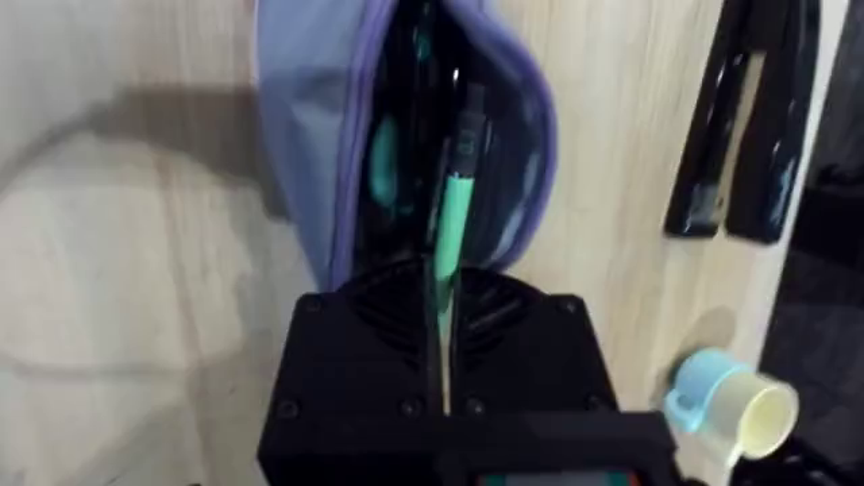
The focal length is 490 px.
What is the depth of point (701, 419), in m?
0.37
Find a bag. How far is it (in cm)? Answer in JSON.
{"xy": [343, 101], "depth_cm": 16.8}
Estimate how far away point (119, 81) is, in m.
0.21
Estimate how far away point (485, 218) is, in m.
0.21
